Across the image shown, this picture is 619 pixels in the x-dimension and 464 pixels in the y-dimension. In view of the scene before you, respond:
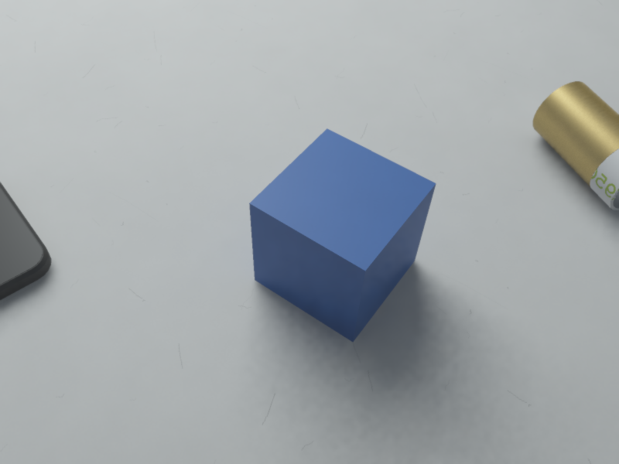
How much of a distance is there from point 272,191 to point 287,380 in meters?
0.075

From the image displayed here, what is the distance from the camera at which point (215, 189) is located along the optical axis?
31.2cm

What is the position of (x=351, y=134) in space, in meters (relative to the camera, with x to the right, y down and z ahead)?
(0.023, -0.052, 0.339)

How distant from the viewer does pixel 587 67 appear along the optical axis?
1.252 feet

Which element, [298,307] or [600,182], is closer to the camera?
[298,307]

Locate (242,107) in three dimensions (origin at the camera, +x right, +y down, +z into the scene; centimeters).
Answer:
(-3.7, -6.9, 35.0)

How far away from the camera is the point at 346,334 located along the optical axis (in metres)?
0.261

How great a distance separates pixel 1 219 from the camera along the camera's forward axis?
286 millimetres

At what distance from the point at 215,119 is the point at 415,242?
0.453 ft

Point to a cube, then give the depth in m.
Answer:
(338,231), 0.232 m

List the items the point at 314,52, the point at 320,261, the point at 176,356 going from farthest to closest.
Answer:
the point at 314,52, the point at 176,356, the point at 320,261

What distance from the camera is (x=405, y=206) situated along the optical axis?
0.787 feet

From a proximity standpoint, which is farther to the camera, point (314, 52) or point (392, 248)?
point (314, 52)

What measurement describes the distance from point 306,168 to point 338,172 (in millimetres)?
13

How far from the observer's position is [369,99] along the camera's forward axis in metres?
0.358

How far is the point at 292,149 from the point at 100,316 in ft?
0.423

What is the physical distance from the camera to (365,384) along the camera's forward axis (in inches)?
9.86

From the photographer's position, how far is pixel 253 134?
1.105 ft
